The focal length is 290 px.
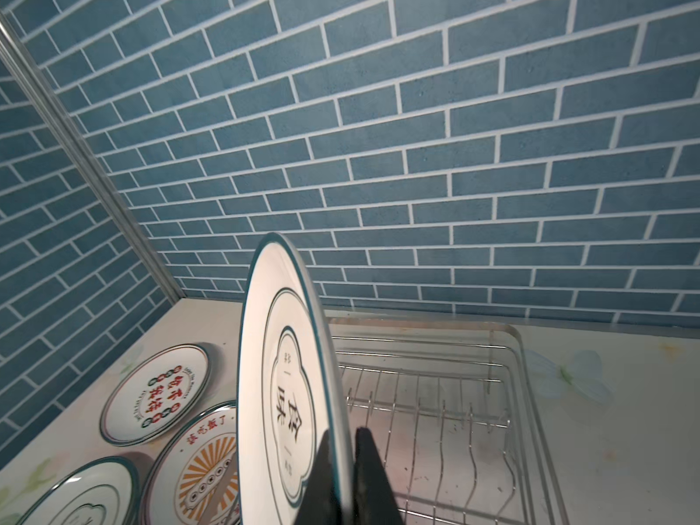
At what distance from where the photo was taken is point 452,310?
592mm

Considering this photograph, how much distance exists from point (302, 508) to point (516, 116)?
0.46 meters

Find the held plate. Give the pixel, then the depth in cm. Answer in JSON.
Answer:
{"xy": [280, 386], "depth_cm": 16.7}

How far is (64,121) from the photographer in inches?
25.29

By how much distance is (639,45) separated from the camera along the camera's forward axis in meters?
0.33

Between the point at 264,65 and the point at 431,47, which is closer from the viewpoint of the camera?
the point at 431,47

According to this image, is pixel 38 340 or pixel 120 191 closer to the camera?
pixel 38 340

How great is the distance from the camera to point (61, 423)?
1.870 ft

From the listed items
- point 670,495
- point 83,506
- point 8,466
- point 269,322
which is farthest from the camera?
point 8,466

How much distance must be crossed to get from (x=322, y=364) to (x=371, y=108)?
42.5 cm

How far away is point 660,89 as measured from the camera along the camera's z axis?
1.105ft

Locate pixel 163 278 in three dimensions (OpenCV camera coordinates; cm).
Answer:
(-53.7, 4.5, 83.7)

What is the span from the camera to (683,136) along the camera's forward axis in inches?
13.81

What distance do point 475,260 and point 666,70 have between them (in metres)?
0.29

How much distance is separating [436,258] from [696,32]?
36.1 centimetres

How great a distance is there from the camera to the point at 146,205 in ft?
2.37

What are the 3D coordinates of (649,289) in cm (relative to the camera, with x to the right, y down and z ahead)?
(45.0, 3.8, 45.2)

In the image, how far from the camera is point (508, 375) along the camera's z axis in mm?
448
